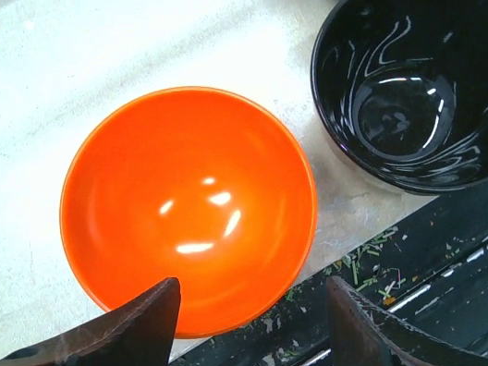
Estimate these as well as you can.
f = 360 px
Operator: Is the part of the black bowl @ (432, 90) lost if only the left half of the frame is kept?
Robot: Yes.
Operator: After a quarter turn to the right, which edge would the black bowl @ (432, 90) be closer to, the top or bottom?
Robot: Bottom.
